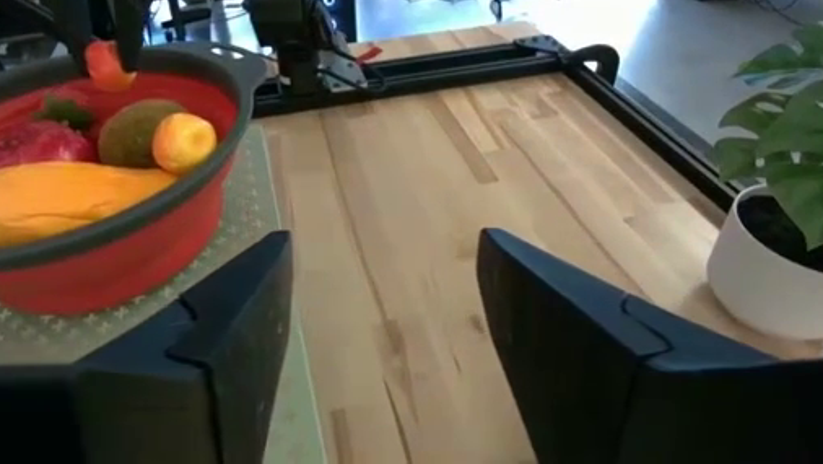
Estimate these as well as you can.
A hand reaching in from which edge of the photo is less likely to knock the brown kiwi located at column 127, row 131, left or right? Right.
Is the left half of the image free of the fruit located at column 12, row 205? No.
